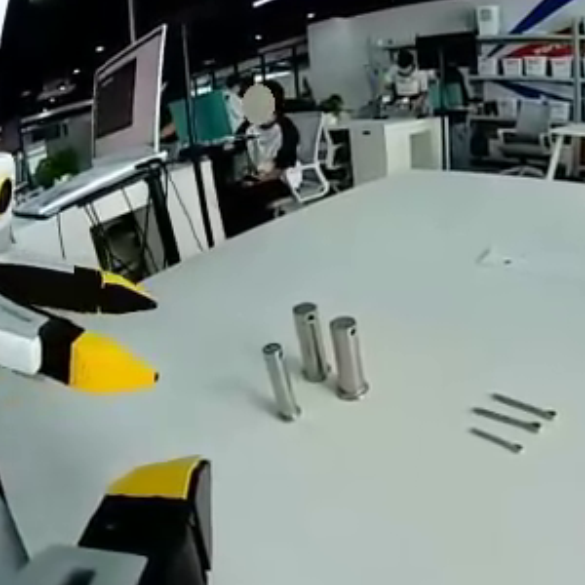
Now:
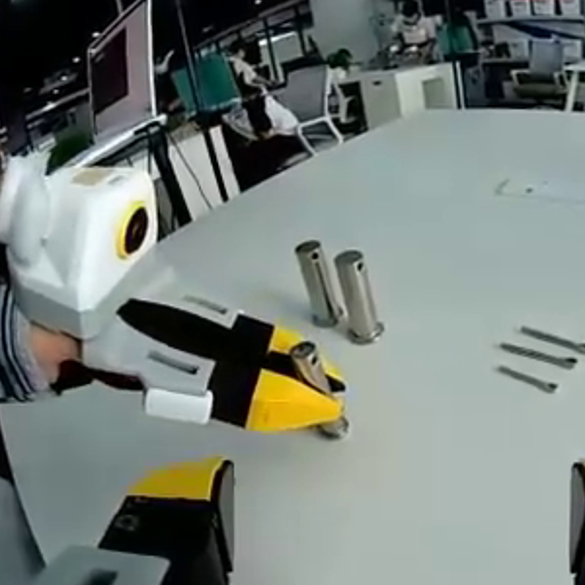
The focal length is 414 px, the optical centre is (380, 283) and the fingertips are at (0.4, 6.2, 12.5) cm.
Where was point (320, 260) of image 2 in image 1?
[315, 322]
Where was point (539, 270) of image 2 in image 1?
[512, 340]
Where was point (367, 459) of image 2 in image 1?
[348, 510]
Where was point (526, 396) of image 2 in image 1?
[495, 457]
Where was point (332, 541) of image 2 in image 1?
[314, 576]
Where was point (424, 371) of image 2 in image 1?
[403, 429]
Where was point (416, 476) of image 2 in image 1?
[393, 523]
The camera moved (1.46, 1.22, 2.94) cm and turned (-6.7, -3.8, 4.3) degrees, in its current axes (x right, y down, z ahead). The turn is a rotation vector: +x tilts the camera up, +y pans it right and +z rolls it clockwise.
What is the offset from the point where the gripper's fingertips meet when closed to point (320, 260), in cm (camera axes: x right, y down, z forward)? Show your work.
Same point in image 1: (315, 322)
Lens distortion: small
Without the rotation = (315, 322) rotated by (6.7, 3.8, -4.3) degrees = (344, 277)
Shift in x = 344 − 320 = 24 px
Pixels from centre = 344 − 380 = -36 px
Depth = (focal length × move right − pixels from centre × move ahead) ÷ shift = (414 × 1.46 − (-36) × 2.94) ÷ 24 = (604.44 − (-105.84)) ÷ 24 = 710.28 ÷ 24 = 29.6 cm
Right of the camera = (x − centre x) × depth ÷ focal length = (320 − 380) × 29.6 ÷ 414 = -4.3 cm
Down from the camera = (y − centre y) × depth ÷ focal length = (260 − 283) × 29.6 ÷ 414 = -1.6 cm
From the fingertips = (right, down, depth) − fingertips = (-4.3, -1.6, 29.6) − (0.4, 6.2, 12.5) = (-4.7, -7.8, 17.1) cm
Between the fingers? no
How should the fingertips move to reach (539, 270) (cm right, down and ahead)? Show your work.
Same point in image 1: (512, 340)
Lens distortion: too large to triangulate
Depth by eye ≈ 33.7 cm
Right of the camera ≈ 13.7 cm
Down from the camera ≈ -1.2 cm
From the fingertips = (right, down, depth) − fingertips = (13.7, -1.2, 33.7) − (0.4, 6.2, 12.5) = (13.3, -7.4, 21.2) cm
Between the fingers? no
